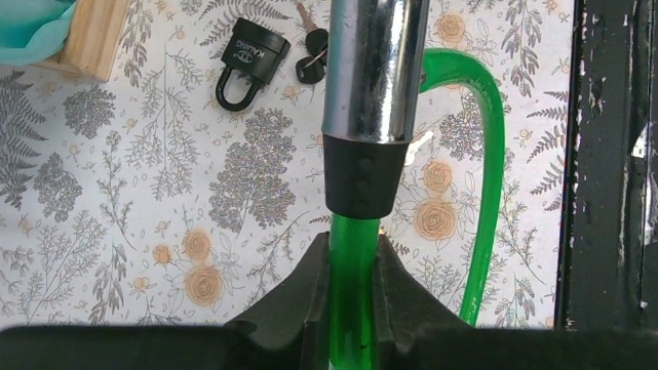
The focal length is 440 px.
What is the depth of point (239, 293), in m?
0.435
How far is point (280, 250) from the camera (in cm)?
43.4
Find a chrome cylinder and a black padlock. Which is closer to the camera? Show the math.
Chrome cylinder: at (380, 8), depth ≈ 8.9 cm
Black padlock: at (256, 51), depth ≈ 42.9 cm
Comparison: 8.9 < 42.9
Answer: chrome cylinder
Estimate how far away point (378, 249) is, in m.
0.123
